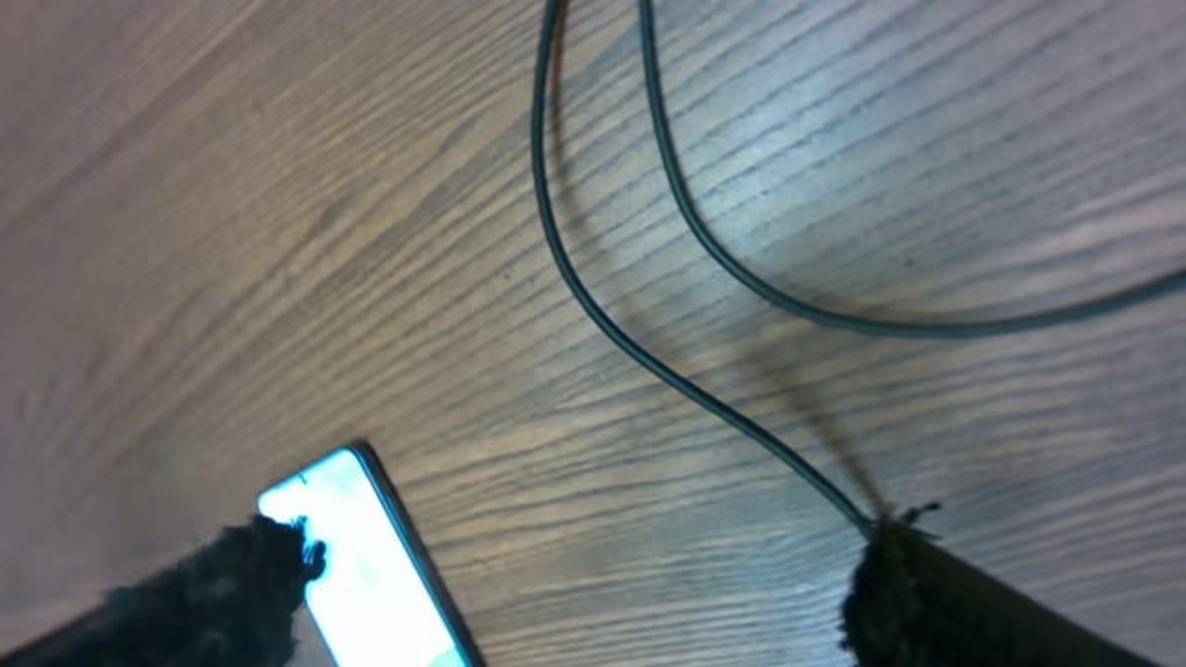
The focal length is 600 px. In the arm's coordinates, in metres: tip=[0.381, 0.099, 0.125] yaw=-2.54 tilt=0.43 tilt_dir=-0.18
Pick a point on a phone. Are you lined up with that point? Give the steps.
Phone: pixel (384, 612)
Going straight down, the gripper lands at: (697, 387)
Gap right in the image ≈ -0.141 m
Gap up in the image ≈ -0.117 m
Image right, in the arm's axes = (cos(yaw), sin(yaw)) = (cos(-2.54), sin(-2.54)) = (-0.824, -0.566)
Image up, in the arm's axes = (-sin(yaw), cos(yaw)) = (0.566, -0.824)
Move = gap right × image right + gap up × image up = -0.141 × (-0.824, -0.566) + (-0.117) × (0.566, -0.824) = (0.050, 0.176) m
New position = tip + move = (0.381, 0.099) + (0.050, 0.176) = (0.431, 0.275) m
Distance to move = √(0.050² + 0.176²) = 0.183 m
Lined up (within 0.02 m)? 0.183 ≥ 0.02, so no
